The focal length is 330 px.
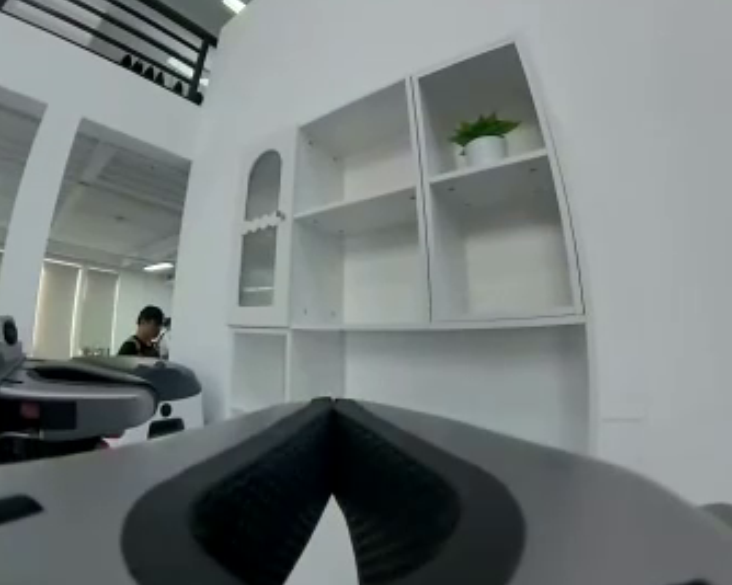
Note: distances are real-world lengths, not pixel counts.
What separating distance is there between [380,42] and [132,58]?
210.4 centimetres

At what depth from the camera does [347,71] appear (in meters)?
1.244

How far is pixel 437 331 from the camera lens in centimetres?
95.1

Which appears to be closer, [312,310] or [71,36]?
[312,310]

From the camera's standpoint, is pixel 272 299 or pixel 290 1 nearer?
pixel 272 299

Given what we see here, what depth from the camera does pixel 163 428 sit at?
44.99 inches

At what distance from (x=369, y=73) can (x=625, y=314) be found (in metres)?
1.219

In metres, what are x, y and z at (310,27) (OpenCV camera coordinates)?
(-0.285, -1.459, 1.461)

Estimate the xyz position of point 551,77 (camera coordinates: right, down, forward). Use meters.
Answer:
(0.557, -0.600, 0.784)

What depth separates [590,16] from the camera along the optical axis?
0.701m

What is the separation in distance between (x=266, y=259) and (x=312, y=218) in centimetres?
20.1

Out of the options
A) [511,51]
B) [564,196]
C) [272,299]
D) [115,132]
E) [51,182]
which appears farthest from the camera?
[115,132]

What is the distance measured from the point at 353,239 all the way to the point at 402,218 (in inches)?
9.09

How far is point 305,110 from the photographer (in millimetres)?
1369

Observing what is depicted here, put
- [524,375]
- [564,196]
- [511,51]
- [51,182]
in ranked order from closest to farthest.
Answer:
[564,196] < [511,51] < [524,375] < [51,182]

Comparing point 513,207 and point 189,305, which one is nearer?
point 513,207

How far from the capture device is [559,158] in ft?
1.879

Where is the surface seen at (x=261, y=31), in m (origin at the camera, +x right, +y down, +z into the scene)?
(-0.702, -1.809, 1.803)

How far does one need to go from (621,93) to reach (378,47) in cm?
94.7

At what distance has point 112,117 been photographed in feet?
5.086

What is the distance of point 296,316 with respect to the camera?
939mm

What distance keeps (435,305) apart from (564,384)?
1.299ft

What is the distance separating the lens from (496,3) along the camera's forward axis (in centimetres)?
87.3
